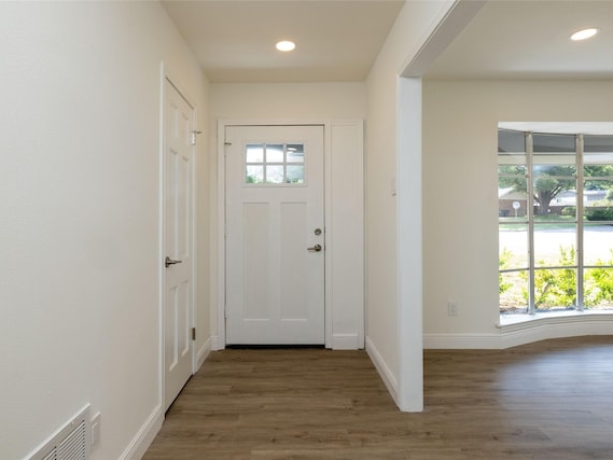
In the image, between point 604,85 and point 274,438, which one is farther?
point 604,85

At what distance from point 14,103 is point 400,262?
1.99 metres

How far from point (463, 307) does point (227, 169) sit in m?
2.54

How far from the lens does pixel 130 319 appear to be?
5.66 feet

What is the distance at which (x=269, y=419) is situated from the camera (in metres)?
2.15

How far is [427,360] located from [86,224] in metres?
2.82

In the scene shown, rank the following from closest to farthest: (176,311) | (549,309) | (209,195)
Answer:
(176,311) < (209,195) < (549,309)

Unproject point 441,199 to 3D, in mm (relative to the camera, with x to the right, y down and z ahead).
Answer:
(1235, -278, 3455)

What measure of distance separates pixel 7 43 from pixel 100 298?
92 centimetres

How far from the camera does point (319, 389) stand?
2.56 metres

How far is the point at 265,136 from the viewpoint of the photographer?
11.3 ft

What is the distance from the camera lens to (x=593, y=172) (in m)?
4.14

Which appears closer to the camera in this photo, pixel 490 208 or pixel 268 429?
pixel 268 429

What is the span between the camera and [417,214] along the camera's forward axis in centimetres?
229

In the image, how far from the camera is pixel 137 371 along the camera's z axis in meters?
1.79

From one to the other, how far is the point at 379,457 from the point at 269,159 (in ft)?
8.28

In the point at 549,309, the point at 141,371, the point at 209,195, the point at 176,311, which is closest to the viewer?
the point at 141,371

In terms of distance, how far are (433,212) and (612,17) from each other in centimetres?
176

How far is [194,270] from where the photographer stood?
2.81 metres

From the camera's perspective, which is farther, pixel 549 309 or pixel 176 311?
pixel 549 309

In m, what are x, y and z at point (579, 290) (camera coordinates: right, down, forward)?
(2.92, 0.65, 4.09)

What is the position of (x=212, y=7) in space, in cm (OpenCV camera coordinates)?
(-58, -137, 224)

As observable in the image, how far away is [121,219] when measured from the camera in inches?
63.7
